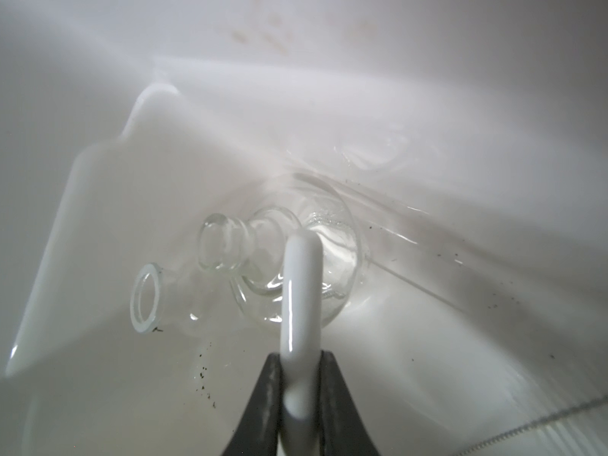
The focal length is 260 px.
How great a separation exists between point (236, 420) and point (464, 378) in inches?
6.23

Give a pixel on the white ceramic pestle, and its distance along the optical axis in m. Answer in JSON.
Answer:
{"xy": [301, 288], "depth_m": 0.079}

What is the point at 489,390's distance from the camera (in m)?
0.12

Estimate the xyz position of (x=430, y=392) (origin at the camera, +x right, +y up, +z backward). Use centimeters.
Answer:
(6.1, -7.5, -12.7)

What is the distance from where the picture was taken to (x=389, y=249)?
5.69 inches

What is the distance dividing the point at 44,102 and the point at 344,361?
0.18 meters

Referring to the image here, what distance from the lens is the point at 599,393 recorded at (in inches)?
3.87

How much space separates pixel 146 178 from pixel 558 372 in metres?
0.20

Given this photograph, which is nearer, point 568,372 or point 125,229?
point 568,372

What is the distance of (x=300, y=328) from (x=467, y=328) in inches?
3.59

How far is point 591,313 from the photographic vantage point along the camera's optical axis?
0.10 m

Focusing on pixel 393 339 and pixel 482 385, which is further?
pixel 393 339

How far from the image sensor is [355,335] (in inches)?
5.90

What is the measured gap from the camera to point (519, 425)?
0.11 m

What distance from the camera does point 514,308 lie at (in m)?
0.11

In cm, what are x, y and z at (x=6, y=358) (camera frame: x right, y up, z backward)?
(-14.8, -6.0, -12.6)

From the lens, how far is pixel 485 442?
0.371 ft

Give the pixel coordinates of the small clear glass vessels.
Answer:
[224, 244]

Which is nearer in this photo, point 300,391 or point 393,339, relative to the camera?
point 300,391
